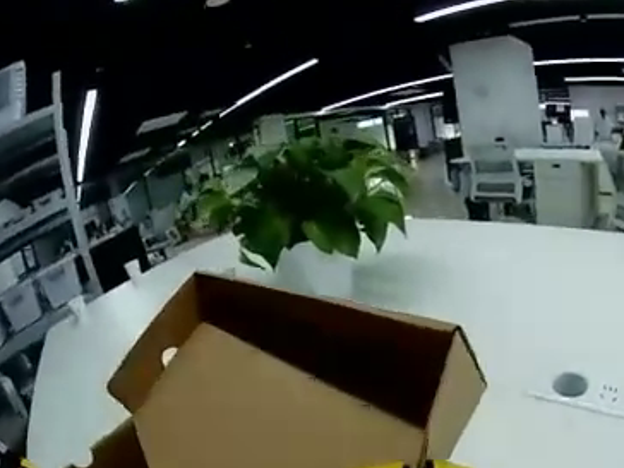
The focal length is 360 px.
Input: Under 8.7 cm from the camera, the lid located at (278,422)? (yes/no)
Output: No
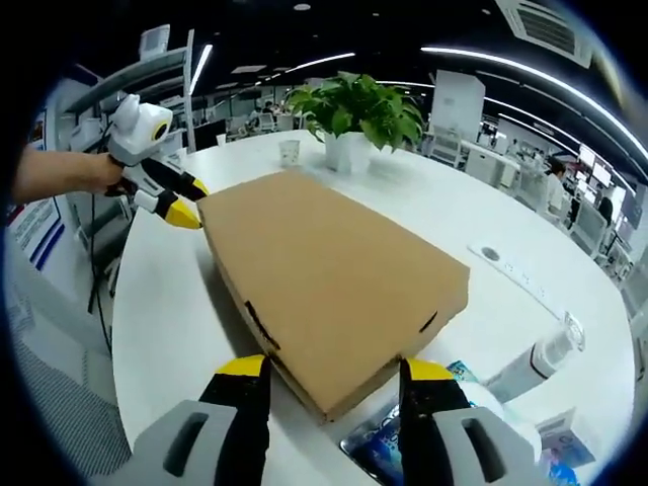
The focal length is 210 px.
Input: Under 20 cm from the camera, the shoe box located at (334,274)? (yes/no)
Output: Yes
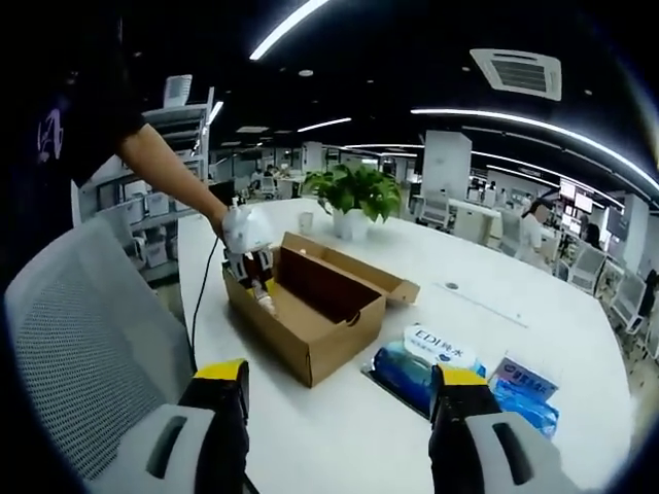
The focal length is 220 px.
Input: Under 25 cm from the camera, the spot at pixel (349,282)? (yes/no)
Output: No
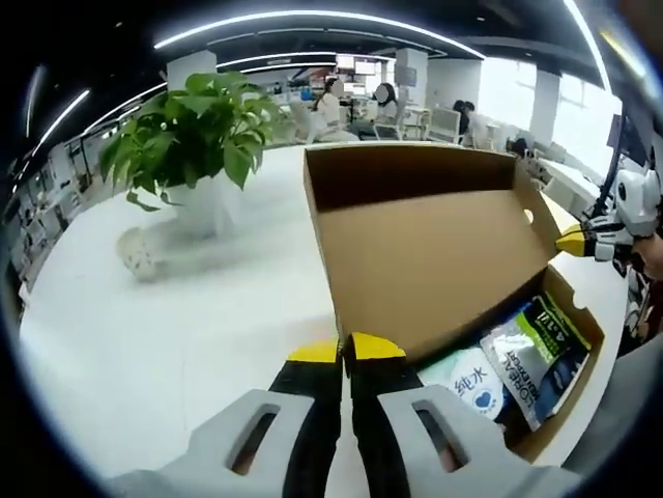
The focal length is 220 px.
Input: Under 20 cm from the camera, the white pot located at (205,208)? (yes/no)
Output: No
